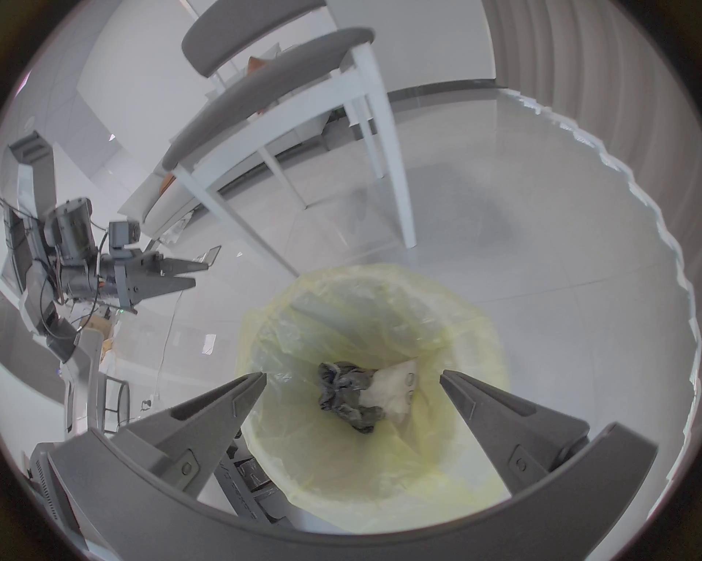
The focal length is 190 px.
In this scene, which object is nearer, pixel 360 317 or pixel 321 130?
pixel 360 317

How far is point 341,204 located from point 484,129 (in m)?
0.814

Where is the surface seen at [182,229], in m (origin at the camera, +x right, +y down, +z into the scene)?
(-1.874, -0.572, 1.645)

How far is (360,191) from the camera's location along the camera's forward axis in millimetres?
678

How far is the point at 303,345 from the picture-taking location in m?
0.228

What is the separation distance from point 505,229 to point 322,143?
3.571 feet

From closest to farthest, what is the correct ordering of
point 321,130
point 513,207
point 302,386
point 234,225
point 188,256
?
point 302,386 < point 234,225 < point 513,207 < point 321,130 < point 188,256

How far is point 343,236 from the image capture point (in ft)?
1.934

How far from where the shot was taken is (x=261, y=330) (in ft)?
0.665

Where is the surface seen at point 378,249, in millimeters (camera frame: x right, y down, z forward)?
(77, -87, 514)

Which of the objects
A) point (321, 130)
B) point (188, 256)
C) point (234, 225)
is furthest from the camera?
point (188, 256)

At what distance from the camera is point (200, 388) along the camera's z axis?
1.636 ft

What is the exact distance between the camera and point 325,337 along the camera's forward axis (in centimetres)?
24.0

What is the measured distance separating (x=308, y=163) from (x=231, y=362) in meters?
1.106

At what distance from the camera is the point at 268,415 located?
0.168 meters

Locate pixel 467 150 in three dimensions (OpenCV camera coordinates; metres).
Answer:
(0.471, -0.528, 0.598)

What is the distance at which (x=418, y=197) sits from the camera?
558 mm

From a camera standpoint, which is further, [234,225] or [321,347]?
[234,225]

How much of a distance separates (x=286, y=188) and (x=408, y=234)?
52.3 cm

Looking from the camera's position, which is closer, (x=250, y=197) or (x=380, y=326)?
(x=380, y=326)

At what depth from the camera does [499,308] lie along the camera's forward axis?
1.078 feet

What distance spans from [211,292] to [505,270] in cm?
105.0

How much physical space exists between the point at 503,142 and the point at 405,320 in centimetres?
94.2
